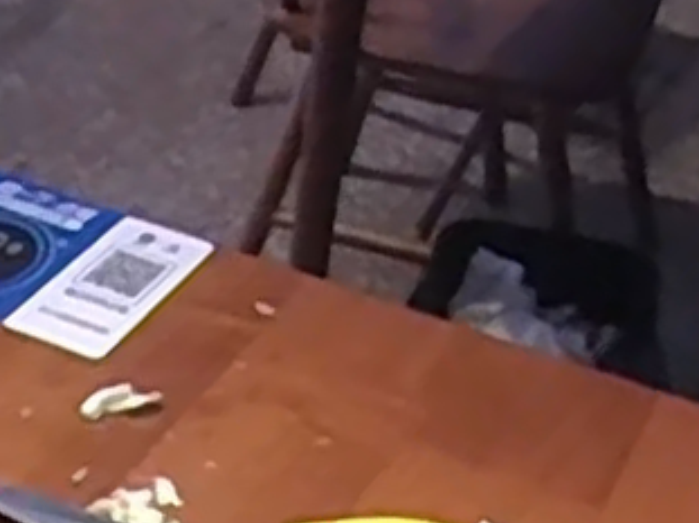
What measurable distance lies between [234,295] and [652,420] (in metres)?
0.18

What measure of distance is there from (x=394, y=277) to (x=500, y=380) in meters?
1.35

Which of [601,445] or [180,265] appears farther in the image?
[180,265]

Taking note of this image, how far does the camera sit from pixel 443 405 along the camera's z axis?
54.8 cm

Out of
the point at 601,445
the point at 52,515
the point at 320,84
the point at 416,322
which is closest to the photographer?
the point at 52,515

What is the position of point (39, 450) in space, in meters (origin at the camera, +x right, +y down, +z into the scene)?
(-0.112, 0.068, 0.525)

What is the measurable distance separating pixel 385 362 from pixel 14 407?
0.14 metres

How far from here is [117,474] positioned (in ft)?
1.69

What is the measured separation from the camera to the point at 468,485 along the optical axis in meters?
0.52

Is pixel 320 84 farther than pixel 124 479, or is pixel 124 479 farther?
pixel 320 84

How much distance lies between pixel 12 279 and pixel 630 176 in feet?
5.23

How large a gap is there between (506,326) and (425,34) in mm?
373

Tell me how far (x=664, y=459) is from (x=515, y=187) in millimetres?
1794

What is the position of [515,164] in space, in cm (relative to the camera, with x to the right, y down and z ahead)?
(26.6, -15.5, 229.1)

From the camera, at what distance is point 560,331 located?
5.021ft

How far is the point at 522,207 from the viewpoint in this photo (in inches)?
92.60

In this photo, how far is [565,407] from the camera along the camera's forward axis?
0.55 m

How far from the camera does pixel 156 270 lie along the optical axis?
0.61m

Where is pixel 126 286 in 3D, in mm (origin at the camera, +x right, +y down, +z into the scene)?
(-93, 10, 601)

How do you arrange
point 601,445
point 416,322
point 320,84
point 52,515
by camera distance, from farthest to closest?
point 320,84 > point 416,322 > point 601,445 > point 52,515

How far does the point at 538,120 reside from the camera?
1.80 meters

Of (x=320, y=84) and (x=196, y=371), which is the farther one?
(x=320, y=84)

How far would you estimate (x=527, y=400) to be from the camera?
0.56m
